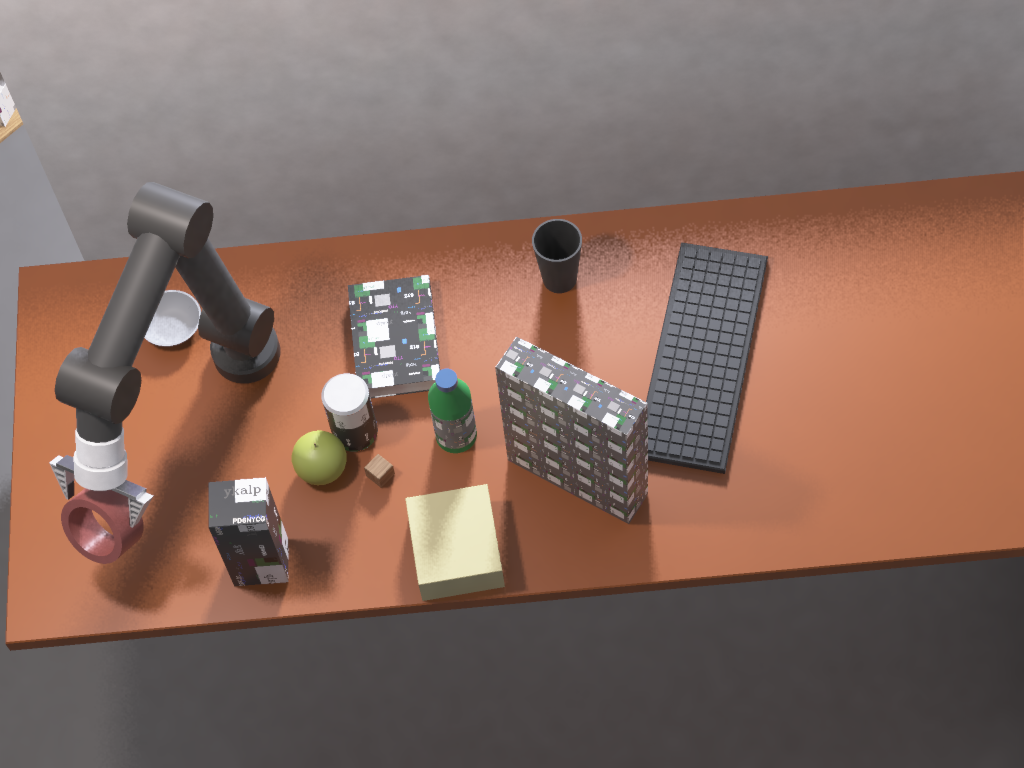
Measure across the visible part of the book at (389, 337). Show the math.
True size ≈ 12.1 cm
Endpoints: (353, 342), (435, 332)
Apparent size = √((435 - 353)² + (342 - 332)²) = 83 px
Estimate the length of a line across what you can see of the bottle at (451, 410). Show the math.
True size ≈ 5.7 cm
Endpoints: (431, 414), (472, 407)
Apparent size = √((472 - 431)² + (414 - 407)²) = 42 px
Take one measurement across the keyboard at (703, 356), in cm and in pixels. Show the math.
True size ≈ 12.8 cm
Endpoints: (658, 348), (745, 365)
Apparent size = √((745 - 658)² + (365 - 348)²) = 89 px
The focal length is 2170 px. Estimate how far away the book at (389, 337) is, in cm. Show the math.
Depth = focal length · true size / apparent size = 2170 · 12.1 / 83 = 316.3 cm
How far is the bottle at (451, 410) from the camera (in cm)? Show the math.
Depth = focal length · true size / apparent size = 2170 · 5.7 / 42 = 294.5 cm
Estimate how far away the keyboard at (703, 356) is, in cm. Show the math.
Depth = focal length · true size / apparent size = 2170 · 12.8 / 89 = 312.1 cm
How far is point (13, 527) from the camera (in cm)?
307.5
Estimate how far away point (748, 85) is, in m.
3.504
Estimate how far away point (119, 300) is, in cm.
274.6
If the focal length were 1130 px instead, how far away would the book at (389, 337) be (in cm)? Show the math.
Depth = focal length · true size / apparent size = 1130 · 12.1 / 83 = 164.7 cm
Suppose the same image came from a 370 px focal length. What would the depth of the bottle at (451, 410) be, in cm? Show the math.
Depth = focal length · true size / apparent size = 370 · 5.7 / 42 = 50.2 cm
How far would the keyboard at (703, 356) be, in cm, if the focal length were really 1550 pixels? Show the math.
Depth = focal length · true size / apparent size = 1550 · 12.8 / 89 = 222.9 cm
